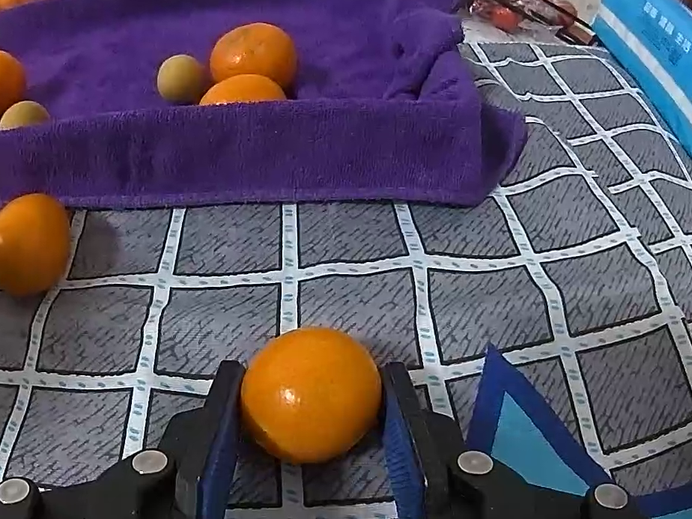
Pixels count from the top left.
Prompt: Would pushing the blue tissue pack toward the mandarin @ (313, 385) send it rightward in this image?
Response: No

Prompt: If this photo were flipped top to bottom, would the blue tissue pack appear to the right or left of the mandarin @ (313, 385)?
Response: Right

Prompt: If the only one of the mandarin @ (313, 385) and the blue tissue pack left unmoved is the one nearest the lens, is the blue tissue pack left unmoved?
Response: No

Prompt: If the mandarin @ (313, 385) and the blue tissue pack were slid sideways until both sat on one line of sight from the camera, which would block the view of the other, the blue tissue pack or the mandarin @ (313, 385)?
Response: The mandarin

